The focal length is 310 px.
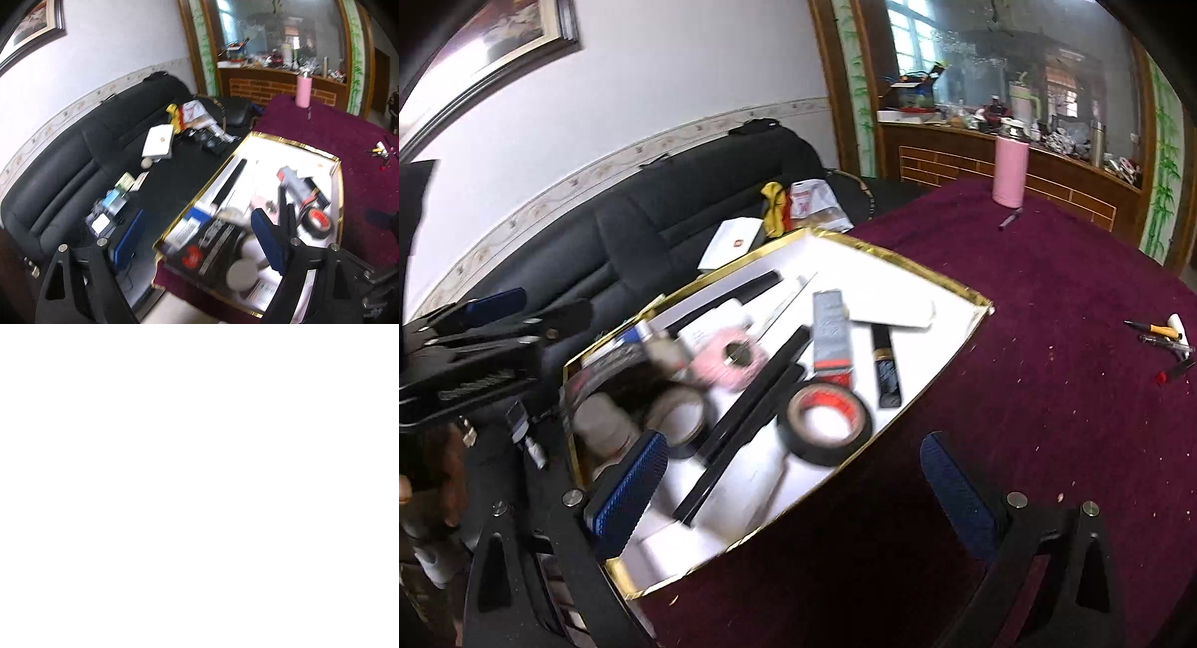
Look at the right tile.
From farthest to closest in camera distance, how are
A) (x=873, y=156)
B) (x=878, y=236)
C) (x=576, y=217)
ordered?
(x=873, y=156) → (x=576, y=217) → (x=878, y=236)

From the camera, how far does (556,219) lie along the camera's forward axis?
82.0cm

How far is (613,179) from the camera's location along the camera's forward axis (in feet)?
3.039

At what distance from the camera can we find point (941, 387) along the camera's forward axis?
21.5 centimetres

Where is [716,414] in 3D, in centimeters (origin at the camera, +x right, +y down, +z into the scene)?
(-5.8, 5.3, 22.0)

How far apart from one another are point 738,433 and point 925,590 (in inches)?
6.15

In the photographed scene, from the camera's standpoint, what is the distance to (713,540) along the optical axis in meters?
0.152

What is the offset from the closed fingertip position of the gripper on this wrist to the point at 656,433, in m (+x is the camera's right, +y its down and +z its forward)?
(-0.049, -0.005, -0.033)

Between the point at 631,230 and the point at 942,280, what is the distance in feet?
3.206

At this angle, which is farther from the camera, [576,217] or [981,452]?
[576,217]

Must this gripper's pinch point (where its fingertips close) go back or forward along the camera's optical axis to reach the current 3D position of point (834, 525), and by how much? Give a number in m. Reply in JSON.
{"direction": "forward", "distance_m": 0.029}

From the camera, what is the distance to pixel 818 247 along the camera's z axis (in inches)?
13.50

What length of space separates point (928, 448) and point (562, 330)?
0.571ft

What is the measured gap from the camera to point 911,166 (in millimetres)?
1138

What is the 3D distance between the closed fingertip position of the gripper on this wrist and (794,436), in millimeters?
42

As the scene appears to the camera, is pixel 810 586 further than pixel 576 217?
No

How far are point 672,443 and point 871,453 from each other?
5.18 inches

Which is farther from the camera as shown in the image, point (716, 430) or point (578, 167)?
point (578, 167)

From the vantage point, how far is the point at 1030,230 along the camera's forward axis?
14.61 inches

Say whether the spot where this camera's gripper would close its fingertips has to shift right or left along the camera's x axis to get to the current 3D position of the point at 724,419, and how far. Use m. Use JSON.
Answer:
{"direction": "left", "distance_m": 0.049}

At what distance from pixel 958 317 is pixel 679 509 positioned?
0.259 meters

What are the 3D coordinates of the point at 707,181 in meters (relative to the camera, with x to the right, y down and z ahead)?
(-0.326, -0.617, 1.008)

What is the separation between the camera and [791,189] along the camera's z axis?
109.3 centimetres

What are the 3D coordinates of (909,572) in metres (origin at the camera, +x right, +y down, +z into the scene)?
(0.066, 0.131, 0.129)

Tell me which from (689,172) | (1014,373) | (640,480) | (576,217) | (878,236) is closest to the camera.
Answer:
(640,480)

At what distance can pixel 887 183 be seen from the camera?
118.3 cm

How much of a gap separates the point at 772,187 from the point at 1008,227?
953mm
